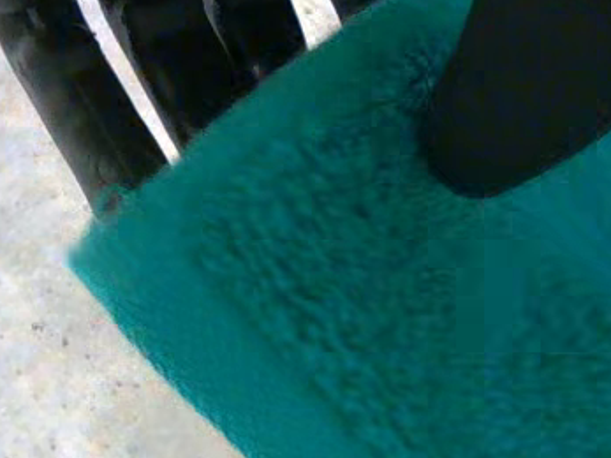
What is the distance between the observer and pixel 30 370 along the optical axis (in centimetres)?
63.2

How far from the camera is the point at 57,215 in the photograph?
696 mm

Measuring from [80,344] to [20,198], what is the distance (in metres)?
0.188

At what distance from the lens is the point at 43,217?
700mm

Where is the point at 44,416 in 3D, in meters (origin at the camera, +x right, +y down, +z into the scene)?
(-0.228, 0.164, 0.609)

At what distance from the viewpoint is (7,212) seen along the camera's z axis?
717mm

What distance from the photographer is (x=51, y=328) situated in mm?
644

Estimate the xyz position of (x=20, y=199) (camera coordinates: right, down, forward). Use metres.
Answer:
(-0.295, -0.030, 0.719)

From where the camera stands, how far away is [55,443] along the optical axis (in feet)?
1.954

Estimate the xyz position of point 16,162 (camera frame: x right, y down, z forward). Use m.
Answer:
(-0.309, -0.071, 0.742)

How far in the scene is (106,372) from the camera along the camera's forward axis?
0.609 m

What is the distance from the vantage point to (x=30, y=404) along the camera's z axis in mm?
617

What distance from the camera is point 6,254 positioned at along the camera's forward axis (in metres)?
0.694
